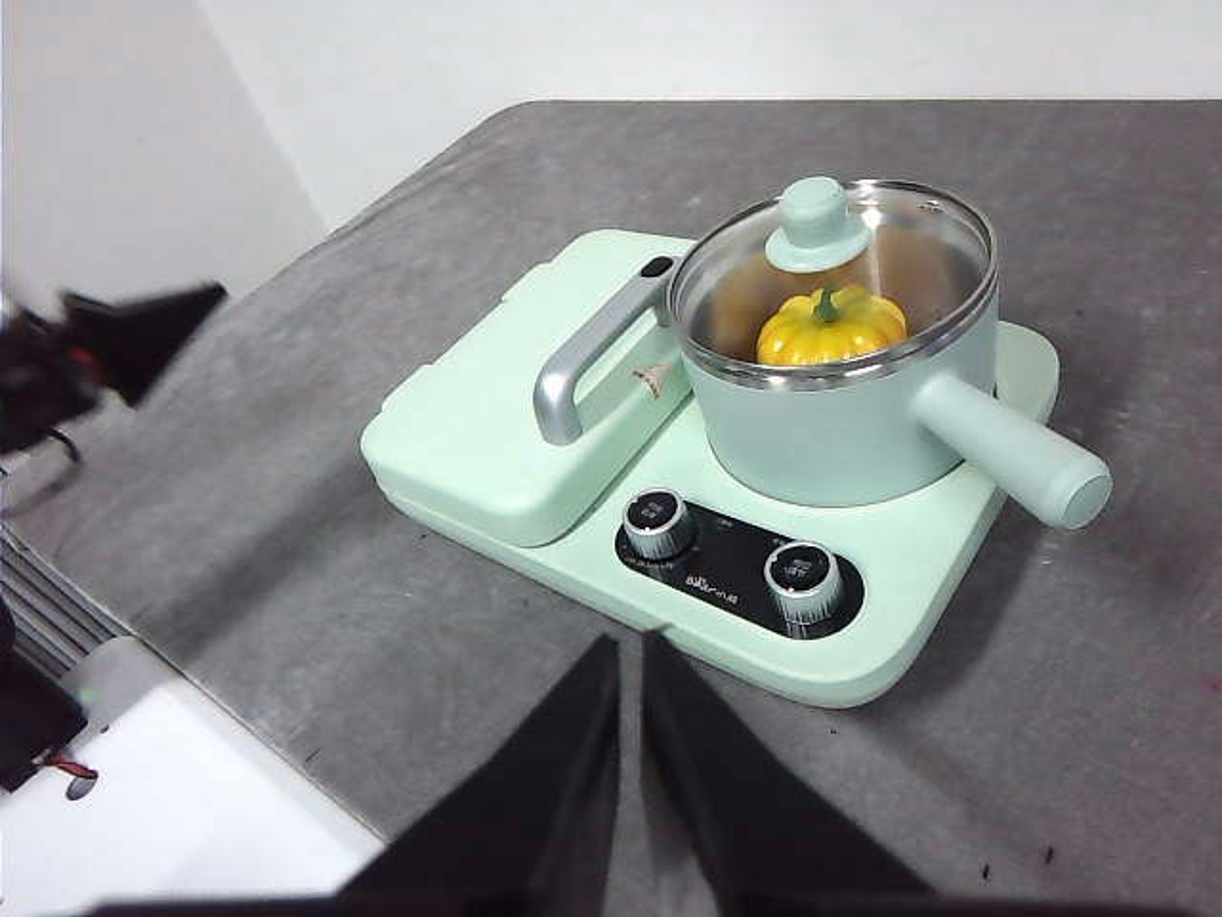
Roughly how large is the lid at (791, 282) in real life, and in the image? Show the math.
True size: about 15.6 cm
Endpoints: (671, 282), (995, 282)
Size in the image = 995 - 671 = 324 px
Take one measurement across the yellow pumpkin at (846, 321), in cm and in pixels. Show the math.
True size: about 7.4 cm
Endpoints: (759, 335), (902, 313)
Size in the image = sqrt((902 - 759)^2 + (335 - 313)^2) = 145 px
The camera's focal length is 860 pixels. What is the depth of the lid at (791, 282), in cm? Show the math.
Depth = focal length * true size / size in the image = 860 * 15.6 / 324 = 41.4 cm
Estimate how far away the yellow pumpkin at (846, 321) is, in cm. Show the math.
Depth = focal length * true size / size in the image = 860 * 7.4 / 145 = 43.9 cm
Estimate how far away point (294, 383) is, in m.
0.778
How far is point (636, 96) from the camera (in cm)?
101.3
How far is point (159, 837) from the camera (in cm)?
47.1
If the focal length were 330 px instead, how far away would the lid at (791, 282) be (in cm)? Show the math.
Depth = focal length * true size / size in the image = 330 * 15.6 / 324 = 15.9 cm
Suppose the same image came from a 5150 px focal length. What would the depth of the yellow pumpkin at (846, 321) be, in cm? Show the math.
Depth = focal length * true size / size in the image = 5150 * 7.4 / 145 = 262.8 cm
